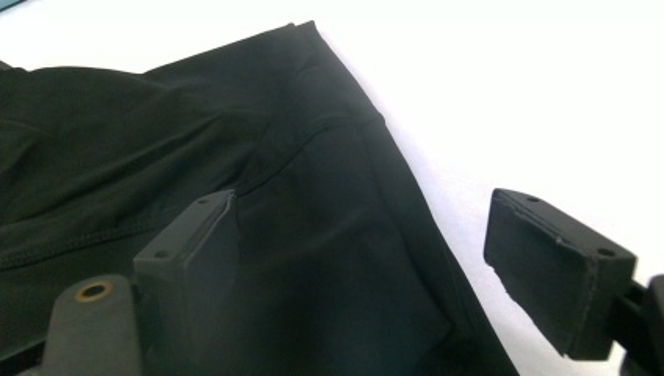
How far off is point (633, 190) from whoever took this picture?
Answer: About 153 millimetres.
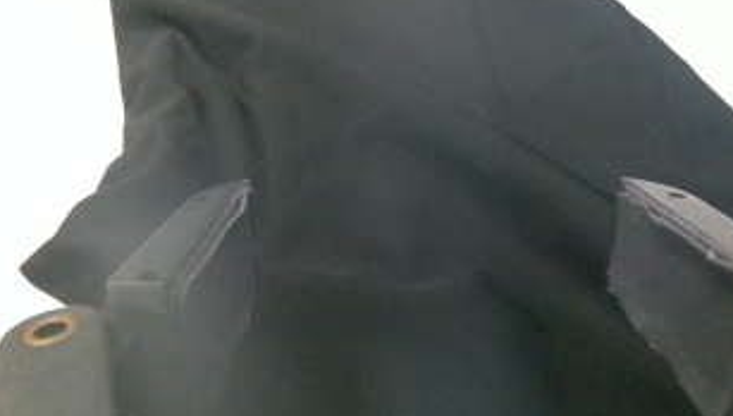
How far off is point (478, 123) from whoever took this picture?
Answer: About 173 millimetres.
